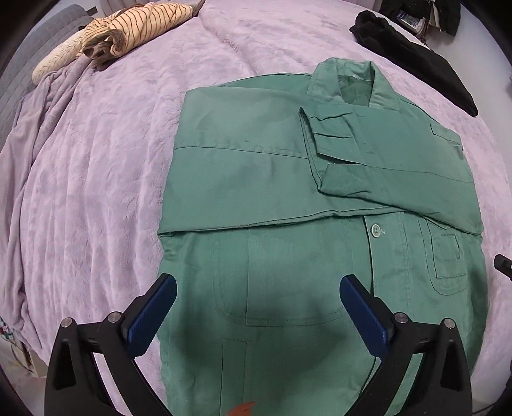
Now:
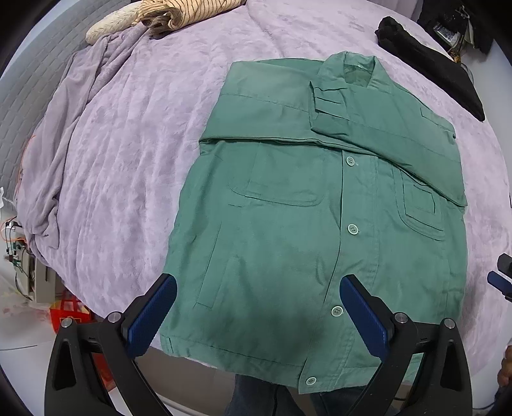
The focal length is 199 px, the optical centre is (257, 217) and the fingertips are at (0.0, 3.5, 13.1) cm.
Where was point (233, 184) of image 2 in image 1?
[225, 306]
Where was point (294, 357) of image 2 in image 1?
out of view
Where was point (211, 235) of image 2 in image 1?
[213, 374]
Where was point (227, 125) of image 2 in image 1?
[194, 209]
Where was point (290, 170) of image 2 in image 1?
[302, 269]
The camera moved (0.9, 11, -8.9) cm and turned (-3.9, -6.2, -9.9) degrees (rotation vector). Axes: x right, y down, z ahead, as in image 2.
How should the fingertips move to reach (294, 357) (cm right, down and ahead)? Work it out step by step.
In image 1: out of view, so can't triangulate
Depth by eye: about 20.2 cm
Right of the camera: about 4.6 cm
Down from the camera: about 17.7 cm
Offset = (right, down, depth) - fingertips = (4.6, 17.7, 20.2) - (0.0, 3.5, 13.1) = (4.6, 14.2, 7.1) cm
Between the fingers? no
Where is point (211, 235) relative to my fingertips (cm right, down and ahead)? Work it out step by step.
In image 1: (213, 374)
Lens distortion: too large to triangulate
Depth by eye: about 24.6 cm
Right of the camera: about -5.9 cm
Down from the camera: about 2.2 cm
Offset = (right, down, depth) - fingertips = (-5.9, 2.2, 24.6) - (0.0, 3.5, 13.1) = (-5.9, -1.3, 11.5) cm
Between the fingers? no
